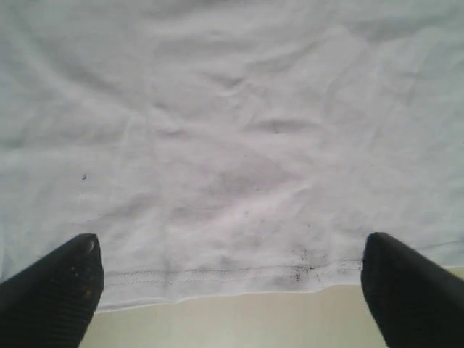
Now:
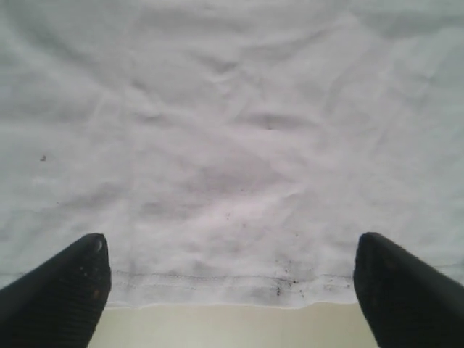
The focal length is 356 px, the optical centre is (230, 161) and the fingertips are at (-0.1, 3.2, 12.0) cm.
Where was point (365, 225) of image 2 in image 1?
[369, 212]
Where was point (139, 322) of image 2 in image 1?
[177, 316]
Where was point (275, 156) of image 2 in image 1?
[284, 157]
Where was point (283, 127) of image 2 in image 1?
[288, 131]
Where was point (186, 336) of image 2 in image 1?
[219, 325]
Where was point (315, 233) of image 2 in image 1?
[325, 222]
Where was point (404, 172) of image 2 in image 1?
[401, 162]
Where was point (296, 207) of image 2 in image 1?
[307, 201]
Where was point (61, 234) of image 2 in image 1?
[104, 241]
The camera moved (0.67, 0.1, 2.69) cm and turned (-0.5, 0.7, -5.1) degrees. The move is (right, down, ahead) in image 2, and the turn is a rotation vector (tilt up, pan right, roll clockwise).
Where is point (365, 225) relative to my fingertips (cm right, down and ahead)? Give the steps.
Match in image 1: (369, 212)
Lens distortion: small
Without the rotation = (369, 212) rotated by (0.5, -0.7, 5.1) degrees = (359, 220)
Parallax in x = 359 - 365 = -6 px, too small to triangulate
Depth ≈ 23.6 cm
Right of the camera ≈ 8.8 cm
Down from the camera ≈ 4.2 cm
From the fingertips = (right, down, depth) - fingertips = (8.8, 4.2, 23.6) - (-0.1, 3.2, 12.0) = (8.9, 1.0, 11.6) cm
If I closed now, would that point be between the fingertips? no
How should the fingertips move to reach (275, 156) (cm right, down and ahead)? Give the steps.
Match in image 1: (284, 157)
Lens distortion: small
Without the rotation = (284, 157) rotated by (0.5, -0.7, 5.1) degrees = (280, 159)
Parallax in x = 280 - 275 = 5 px, too small to triangulate
Depth ≈ 21.4 cm
Right of the camera = (x - centre x) · depth / focal length = (275 - 230) · 21.4 / 356 = 2.7 cm
Down from the camera = (y - centre y) · depth / focal length = (156 - 161) · 21.4 / 356 = -0.3 cm
From the fingertips = (right, down, depth) - fingertips = (2.7, -0.3, 21.4) - (-0.1, 3.2, 12.0) = (2.8, -3.5, 9.4) cm
If I closed now, would that point be between the fingertips? no
